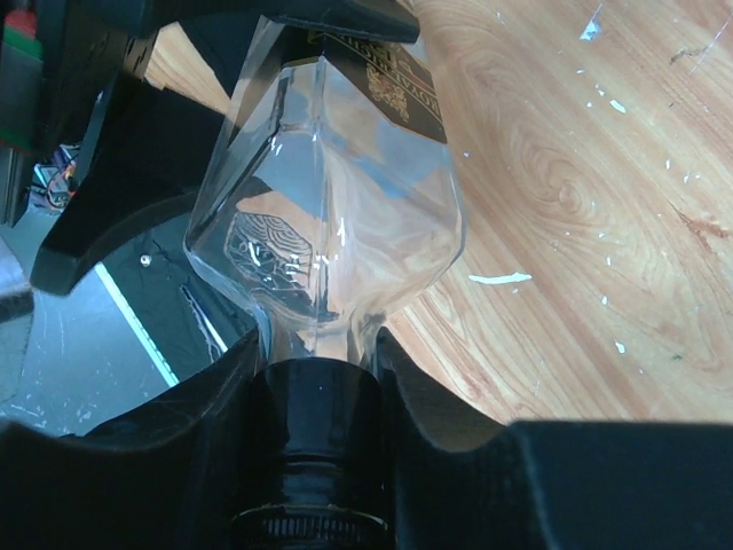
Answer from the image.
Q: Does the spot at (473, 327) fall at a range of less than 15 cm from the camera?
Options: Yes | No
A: No
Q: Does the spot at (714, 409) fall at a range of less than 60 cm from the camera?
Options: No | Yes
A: Yes
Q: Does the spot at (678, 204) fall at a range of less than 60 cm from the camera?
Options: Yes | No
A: Yes
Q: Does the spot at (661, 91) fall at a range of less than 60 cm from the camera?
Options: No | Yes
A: Yes
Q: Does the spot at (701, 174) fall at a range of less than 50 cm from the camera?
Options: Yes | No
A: Yes
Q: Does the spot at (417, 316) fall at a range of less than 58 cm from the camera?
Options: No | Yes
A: Yes
